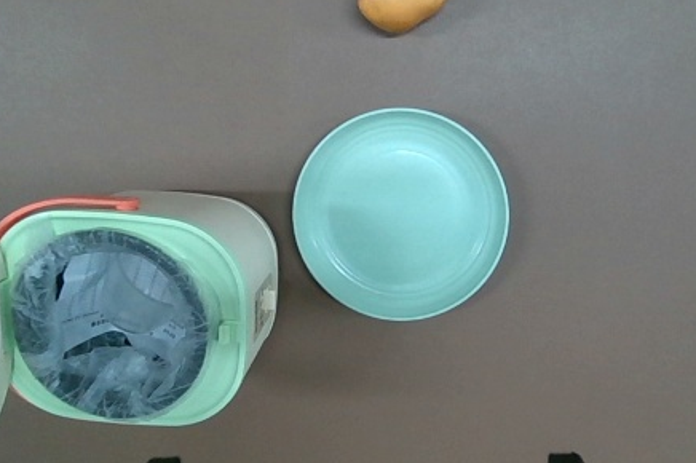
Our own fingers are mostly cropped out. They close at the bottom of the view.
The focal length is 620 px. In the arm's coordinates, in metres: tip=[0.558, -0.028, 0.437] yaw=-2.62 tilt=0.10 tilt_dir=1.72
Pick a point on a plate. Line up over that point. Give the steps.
Plate: pixel (401, 211)
Where the gripper would land: (418, 192)
Gap right in the image ≈ -0.017 m
Gap up in the image ≈ -0.018 m
Image right, in the arm's axes = (cos(yaw), sin(yaw)) = (cos(-2.62), sin(-2.62)) = (-0.867, -0.498)
Image up, in the arm's axes = (-sin(yaw), cos(yaw)) = (0.498, -0.867)
Move = gap right · image right + gap up · image up = -0.017 · (-0.867, -0.498) + (-0.018) · (0.498, -0.867) = (0.006, 0.024) m
Goal = tip + move = (0.558, -0.028) + (0.006, 0.024) = (0.564, -0.004) m
Length of the move = √(0.006² + 0.024²) = 0.025 m
Already lined up (within 0.02 m)? 0.025 ≥ 0.02, so no
